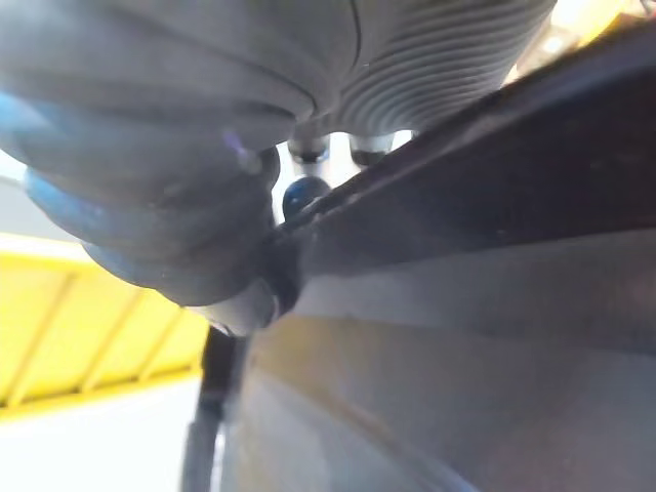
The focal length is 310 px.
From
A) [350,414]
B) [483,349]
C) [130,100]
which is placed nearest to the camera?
[130,100]

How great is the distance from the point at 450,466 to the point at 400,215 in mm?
57

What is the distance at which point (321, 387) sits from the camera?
0.328 feet

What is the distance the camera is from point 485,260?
64 millimetres

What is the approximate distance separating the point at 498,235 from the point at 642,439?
0.129 ft

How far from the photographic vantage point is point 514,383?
57mm

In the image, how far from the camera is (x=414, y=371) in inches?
2.96

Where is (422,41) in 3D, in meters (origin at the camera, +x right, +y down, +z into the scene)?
(0.022, -0.046, 0.066)

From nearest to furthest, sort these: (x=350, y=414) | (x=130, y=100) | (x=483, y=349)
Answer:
(x=130, y=100) → (x=483, y=349) → (x=350, y=414)

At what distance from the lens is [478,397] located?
60mm

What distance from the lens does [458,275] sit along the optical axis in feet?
0.22

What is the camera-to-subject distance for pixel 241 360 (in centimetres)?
13.3

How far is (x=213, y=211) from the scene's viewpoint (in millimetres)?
69

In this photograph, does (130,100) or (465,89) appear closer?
(130,100)

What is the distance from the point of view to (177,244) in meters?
0.07

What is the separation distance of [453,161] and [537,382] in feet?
0.15

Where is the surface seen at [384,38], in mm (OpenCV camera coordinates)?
(13, -44, 62)

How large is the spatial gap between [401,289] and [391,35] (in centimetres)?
5.6

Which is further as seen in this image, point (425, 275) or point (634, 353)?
point (425, 275)

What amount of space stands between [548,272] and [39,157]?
8.6 cm

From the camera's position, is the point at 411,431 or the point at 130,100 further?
the point at 411,431

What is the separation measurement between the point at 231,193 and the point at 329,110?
0.03m

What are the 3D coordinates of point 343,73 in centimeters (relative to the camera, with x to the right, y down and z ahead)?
(0.5, -3.7, 6.2)
